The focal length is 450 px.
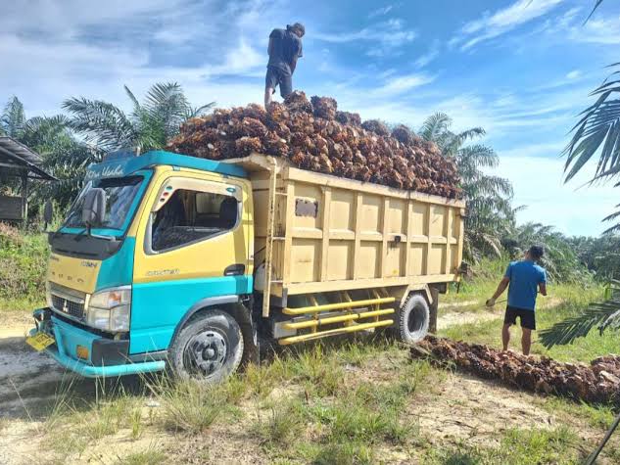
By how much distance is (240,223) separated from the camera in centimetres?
493

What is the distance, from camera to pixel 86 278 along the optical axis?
4.06 metres

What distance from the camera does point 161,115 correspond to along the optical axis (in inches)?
483

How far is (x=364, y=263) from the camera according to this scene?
6.18 metres

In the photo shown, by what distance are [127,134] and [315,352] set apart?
8.94m

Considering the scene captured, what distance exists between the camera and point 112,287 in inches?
156

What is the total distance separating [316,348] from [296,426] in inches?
81.1

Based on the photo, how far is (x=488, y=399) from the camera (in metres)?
4.66

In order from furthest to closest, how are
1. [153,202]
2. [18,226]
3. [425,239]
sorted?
[18,226], [425,239], [153,202]

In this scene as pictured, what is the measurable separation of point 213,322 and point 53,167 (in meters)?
11.7

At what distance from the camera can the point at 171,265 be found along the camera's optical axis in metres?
4.33

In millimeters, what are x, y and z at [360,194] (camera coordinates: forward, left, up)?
(5976, -678, 509)

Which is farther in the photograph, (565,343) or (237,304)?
(237,304)

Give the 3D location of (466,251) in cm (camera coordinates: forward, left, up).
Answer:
(1571, -548, -65)

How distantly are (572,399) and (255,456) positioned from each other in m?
3.52

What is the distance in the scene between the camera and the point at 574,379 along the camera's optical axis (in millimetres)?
4833

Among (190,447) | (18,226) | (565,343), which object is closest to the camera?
(565,343)

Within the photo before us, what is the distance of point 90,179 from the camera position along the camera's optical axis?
16.7 feet

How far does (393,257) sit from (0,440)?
4.96 m

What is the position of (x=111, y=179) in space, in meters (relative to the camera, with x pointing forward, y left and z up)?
(4.82, 2.14, 0.57)

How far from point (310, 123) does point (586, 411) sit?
435 cm

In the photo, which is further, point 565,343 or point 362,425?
point 362,425

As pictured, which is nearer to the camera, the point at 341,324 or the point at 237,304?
the point at 237,304
